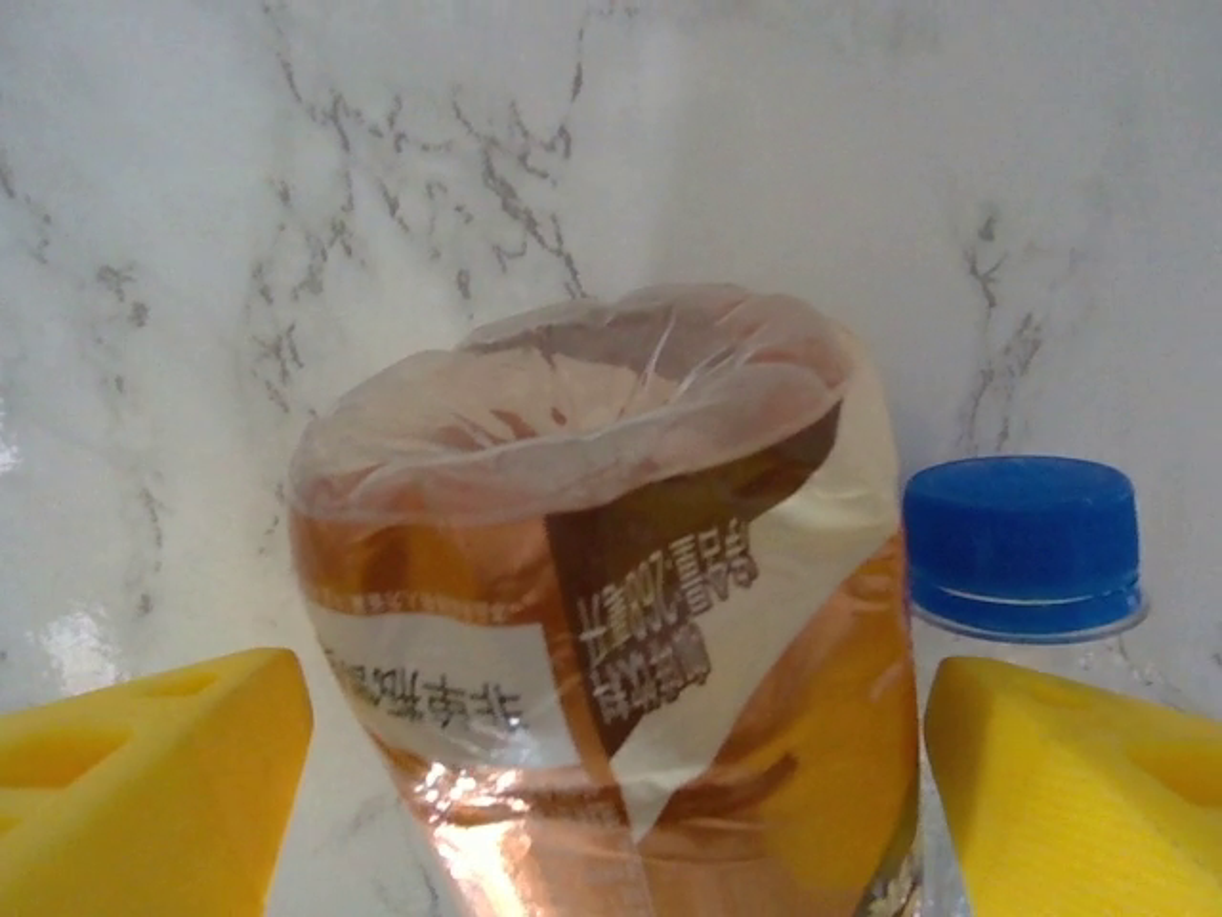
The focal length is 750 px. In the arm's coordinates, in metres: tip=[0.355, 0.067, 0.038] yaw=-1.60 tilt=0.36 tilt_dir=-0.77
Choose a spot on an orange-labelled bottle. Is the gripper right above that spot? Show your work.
Orange-labelled bottle: pixel (611, 631)
Spot straight below the gripper: (616, 688)
Error right in the image ≈ -0.009 m
Error up in the image ≈ 0.027 m
Image right, in the arm's axes = (cos(yaw), sin(yaw)) = (cos(-1.60), sin(-1.60)) = (-0.029, -1.000)
Image up, in the arm's axes = (-sin(yaw), cos(yaw)) = (1.000, -0.029)
Move = error right × image right + error up × image up = -0.009 × (-0.029, -1.000) + 0.027 × (1.000, -0.029) = (0.027, 0.008) m
Goal = tip + move = (0.355, 0.067) + (0.027, 0.008) = (0.382, 0.075) m
Distance to move = √(0.027² + 0.008²) = 0.028 m
Lined up (within 0.02 m)? 0.028 ≥ 0.02, so no
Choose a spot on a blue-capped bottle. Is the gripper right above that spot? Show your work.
Blue-capped bottle: pixel (1024, 545)
Spot straight below the gripper: (616, 688)
Error right in the image ≈ 0.052 m
Error up in the image ≈ 0.019 m
Image right, in the arm's axes = (cos(yaw), sin(yaw)) = (cos(-1.60), sin(-1.60)) = (-0.029, -1.000)
Image up, in the arm's axes = (-sin(yaw), cos(yaw)) = (1.000, -0.029)
Move = error right × image right + error up × image up = 0.052 × (-0.029, -1.000) + 0.019 × (1.000, -0.029) = (0.017, -0.053) m
Goal = tip + move = (0.355, 0.067) + (0.017, -0.053) = (0.372, 0.014) m
Distance to move = √(0.017² + (-0.053)²) = 0.056 m
Lined up (within 0.02 m)? 0.056 ≥ 0.02, so no
